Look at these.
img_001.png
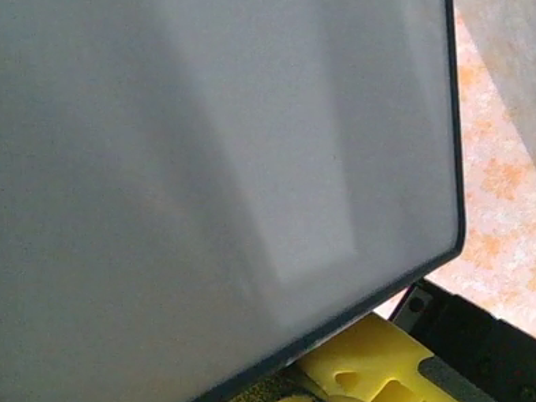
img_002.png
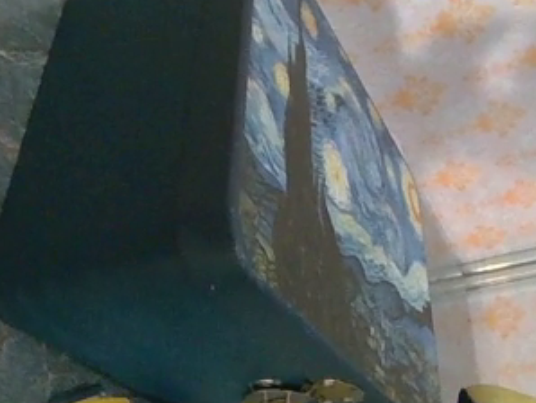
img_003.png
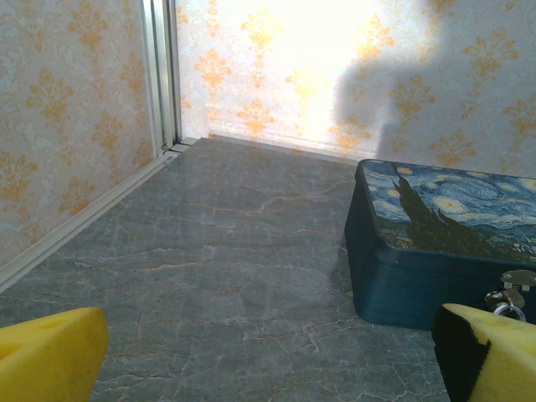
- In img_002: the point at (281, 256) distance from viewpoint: 0.172 meters
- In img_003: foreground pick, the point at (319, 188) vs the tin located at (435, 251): the tin located at (435, 251)
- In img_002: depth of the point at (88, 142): 0.191 meters
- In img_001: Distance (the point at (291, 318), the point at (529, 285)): 0.639 meters
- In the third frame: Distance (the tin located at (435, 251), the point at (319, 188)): 0.217 meters
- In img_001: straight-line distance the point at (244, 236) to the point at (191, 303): 0.016 meters
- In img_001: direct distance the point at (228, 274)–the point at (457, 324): 0.116 meters
